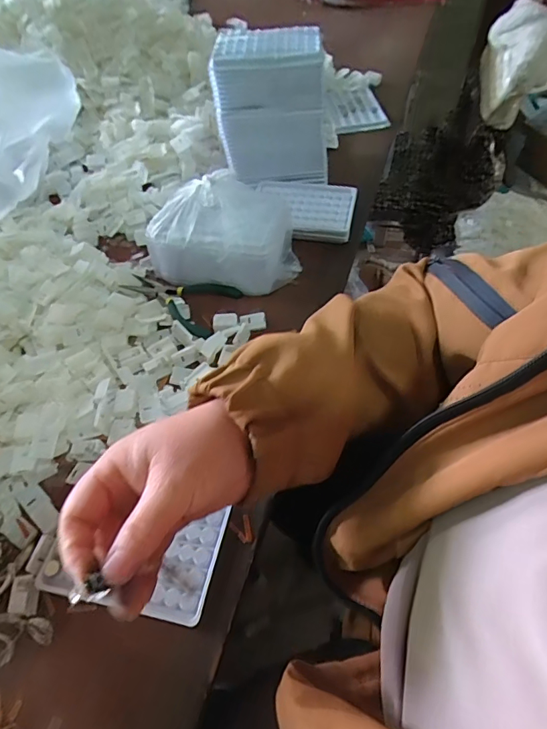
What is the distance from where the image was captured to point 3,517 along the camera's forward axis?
14.43 inches

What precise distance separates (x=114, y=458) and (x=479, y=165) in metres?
1.061

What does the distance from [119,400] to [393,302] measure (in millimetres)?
260

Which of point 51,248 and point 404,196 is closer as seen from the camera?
point 51,248

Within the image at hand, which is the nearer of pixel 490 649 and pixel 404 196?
pixel 490 649

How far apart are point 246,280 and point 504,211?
3.995 feet

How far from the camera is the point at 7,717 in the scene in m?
0.298

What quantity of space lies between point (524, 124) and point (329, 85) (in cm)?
168.2

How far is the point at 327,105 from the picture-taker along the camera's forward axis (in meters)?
0.757

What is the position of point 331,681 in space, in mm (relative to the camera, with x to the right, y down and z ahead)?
(39, 217, 307)

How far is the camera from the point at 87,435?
0.408 metres

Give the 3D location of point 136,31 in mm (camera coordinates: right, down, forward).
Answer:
(-233, -566, 796)

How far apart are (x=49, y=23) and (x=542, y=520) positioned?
916 millimetres

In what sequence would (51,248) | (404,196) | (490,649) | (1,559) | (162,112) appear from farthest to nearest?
(404,196), (162,112), (51,248), (1,559), (490,649)

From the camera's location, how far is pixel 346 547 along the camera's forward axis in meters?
0.322

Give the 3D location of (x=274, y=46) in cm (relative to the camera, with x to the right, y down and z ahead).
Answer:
(0.2, -36.4, 53.4)

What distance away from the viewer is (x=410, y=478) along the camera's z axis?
284mm

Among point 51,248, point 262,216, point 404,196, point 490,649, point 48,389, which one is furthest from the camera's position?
point 404,196

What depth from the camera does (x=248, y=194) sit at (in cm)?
50.9

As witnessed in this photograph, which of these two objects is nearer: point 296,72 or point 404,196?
point 296,72

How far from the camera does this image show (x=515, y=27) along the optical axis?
3.509 feet

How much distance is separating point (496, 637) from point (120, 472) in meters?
0.202

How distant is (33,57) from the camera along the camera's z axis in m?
0.554
